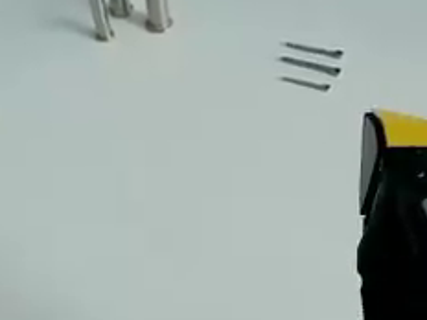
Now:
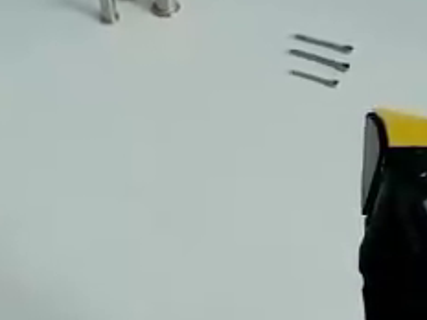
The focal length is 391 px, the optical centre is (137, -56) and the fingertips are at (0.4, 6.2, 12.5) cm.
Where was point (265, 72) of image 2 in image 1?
[257, 83]
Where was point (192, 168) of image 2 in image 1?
[191, 175]
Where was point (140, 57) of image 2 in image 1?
[134, 73]
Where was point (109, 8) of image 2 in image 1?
[103, 25]
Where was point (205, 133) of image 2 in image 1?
[201, 141]
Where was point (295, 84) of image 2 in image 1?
[287, 90]
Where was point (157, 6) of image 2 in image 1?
[150, 22]
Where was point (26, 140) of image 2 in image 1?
[26, 154]
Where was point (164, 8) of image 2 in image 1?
[157, 24]
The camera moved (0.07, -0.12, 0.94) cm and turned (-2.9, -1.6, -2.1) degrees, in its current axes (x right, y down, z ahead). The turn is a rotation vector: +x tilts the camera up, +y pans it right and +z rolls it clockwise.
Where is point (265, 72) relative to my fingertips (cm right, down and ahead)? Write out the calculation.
Match in image 1: (257, 83)
Lens distortion: too large to triangulate
Depth ≈ 28.1 cm
Right of the camera ≈ 10.0 cm
Down from the camera ≈ 10.0 cm
From the fingertips = (right, down, depth) - fingertips = (10.0, 10.0, 28.1) - (0.4, 6.2, 12.5) = (9.6, 3.8, 15.6) cm
Between the fingers? no
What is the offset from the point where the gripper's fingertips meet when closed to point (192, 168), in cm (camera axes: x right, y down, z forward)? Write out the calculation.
Match in image 1: (191, 175)
Lens distortion: too large to triangulate
Depth ≈ 21.5 cm
Right of the camera ≈ 3.4 cm
Down from the camera ≈ 14.1 cm
From the fingertips = (right, down, depth) - fingertips = (3.4, 14.1, 21.5) - (0.4, 6.2, 12.5) = (3.0, 7.9, 9.0) cm
Between the fingers? no
